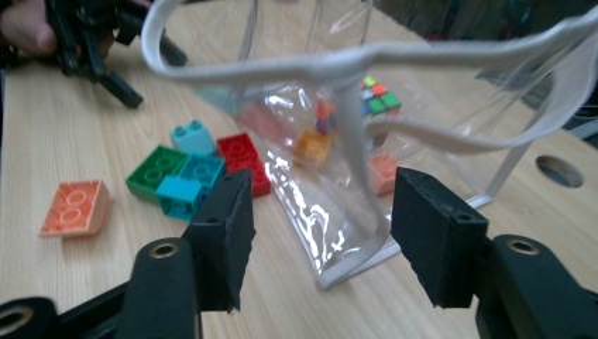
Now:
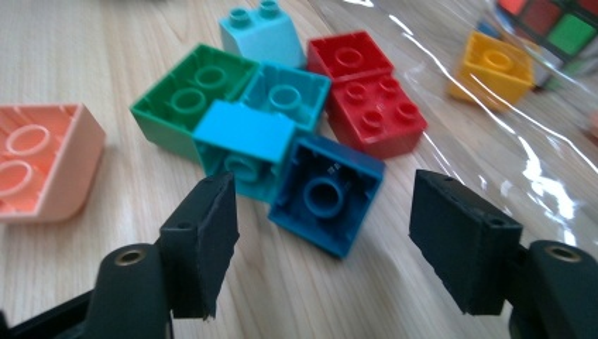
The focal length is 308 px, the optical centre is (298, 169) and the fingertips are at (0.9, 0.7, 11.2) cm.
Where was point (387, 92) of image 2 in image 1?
[252, 165]
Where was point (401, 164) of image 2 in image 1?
[263, 201]
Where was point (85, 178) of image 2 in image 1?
[102, 215]
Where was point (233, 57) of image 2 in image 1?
[176, 151]
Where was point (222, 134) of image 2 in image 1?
[169, 191]
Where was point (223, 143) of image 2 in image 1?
[169, 195]
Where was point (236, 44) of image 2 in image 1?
[178, 144]
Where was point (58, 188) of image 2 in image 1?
[93, 218]
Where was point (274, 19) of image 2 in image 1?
[198, 129]
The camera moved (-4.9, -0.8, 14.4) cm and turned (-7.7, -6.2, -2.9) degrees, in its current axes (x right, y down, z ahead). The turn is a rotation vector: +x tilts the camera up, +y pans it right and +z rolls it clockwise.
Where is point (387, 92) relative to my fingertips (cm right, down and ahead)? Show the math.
In image 1: (252, 165)
Lens distortion: small
With the camera's turn undone = (252, 165) rotated by (7.7, 6.2, 2.9) degrees = (287, 122)
Shift in x = 287 − 387 = -100 px
Pixels from centre = 287 − 298 = -11 px
Depth = (focal length × move right − pixels from centre × move ahead) / shift = (308 × (-4.9) − (-11) × 14.4) / (-100) = (-1509.2 − (-158.4)) / (-100) = -1350.8 / (-100) = 13.5 cm
Right of the camera = (x − centre x) × depth / focal length = (387 − 298) × 13.5 / 308 = 3.9 cm
Down from the camera = (y − centre y) × depth / focal length = (92 − 169) × 13.5 / 308 = -3.4 cm
Offset = (right, down, depth) − fingertips = (3.9, -3.4, 13.5) − (0.9, 0.7, 11.2) = (3.0, -4.1, 2.3) cm
Between the fingers? no
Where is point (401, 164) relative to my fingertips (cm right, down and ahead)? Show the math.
In image 1: (263, 201)
Lens distortion: small
With the camera's turn undone = (263, 201) rotated by (7.7, 6.2, 2.9) degrees = (296, 158)
Shift in x = 296 − 401 = -105 px
Pixels from centre = 296 − 298 = -2 px
Depth = (focal length × move right − pixels from centre × move ahead) / shift = (308 × (-4.9) − (-2) × 14.4) / (-105) = (-1509.2 − (-28.8)) / (-105) = -1480.4 / (-105) = 14.1 cm
Right of the camera = (x − centre x) × depth / focal length = (401 − 298) × 14.1 / 308 = 4.7 cm
Down from the camera = (y − centre y) × depth / focal length = (164 − 169) × 14.1 / 308 = -0.2 cm
Offset = (right, down, depth) − fingertips = (4.7, -0.2, 14.1) − (0.9, 0.7, 11.2) = (3.8, -0.9, 2.9) cm
Between the fingers? no
